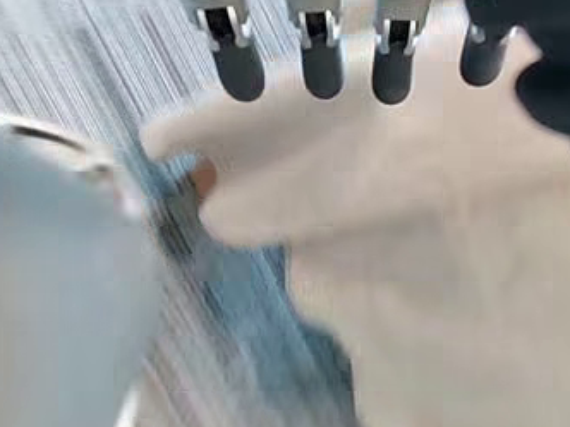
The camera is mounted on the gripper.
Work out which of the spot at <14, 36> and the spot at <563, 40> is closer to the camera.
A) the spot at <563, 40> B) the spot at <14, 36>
A

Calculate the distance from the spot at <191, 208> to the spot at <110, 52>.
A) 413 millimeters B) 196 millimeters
B

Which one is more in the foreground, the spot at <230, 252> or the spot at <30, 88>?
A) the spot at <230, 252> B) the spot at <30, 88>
B

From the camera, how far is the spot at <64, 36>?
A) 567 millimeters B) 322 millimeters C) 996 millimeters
A

